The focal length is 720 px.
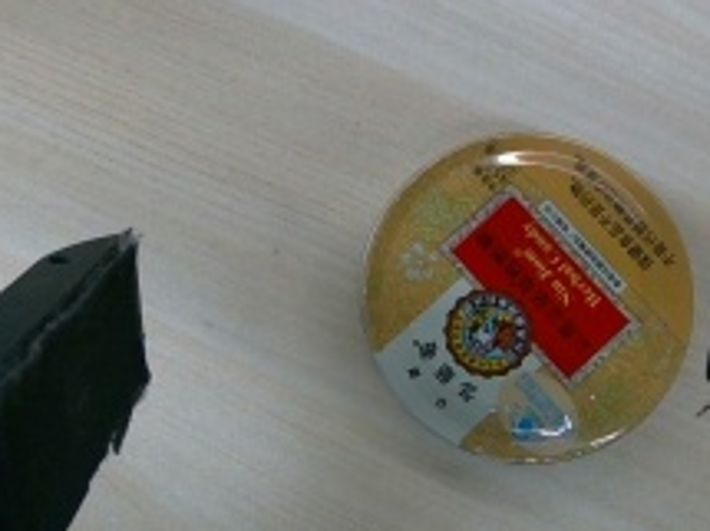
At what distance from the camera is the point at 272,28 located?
178 millimetres

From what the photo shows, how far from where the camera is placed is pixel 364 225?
17.6 centimetres

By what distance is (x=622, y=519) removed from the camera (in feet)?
0.566

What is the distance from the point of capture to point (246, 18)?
0.584 ft

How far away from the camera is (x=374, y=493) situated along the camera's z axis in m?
0.174

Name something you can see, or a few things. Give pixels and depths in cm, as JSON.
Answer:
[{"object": "red label", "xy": [530, 295], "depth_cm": 15.1}]

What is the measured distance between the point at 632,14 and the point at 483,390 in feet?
0.336

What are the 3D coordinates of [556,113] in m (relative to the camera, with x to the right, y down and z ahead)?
(0.050, -0.038, 0.176)

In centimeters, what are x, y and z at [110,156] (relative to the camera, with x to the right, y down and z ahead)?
(-6.1, -2.7, 17.7)

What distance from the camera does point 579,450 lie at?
0.491ft

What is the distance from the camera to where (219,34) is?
0.178m

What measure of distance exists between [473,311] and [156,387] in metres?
0.079

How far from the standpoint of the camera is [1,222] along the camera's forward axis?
177 mm

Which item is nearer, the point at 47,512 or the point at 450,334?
the point at 47,512

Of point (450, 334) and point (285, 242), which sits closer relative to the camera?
point (450, 334)

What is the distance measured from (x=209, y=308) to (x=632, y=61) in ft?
0.398

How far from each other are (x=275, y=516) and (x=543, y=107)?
11.9 centimetres

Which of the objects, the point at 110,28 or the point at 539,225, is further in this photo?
the point at 110,28
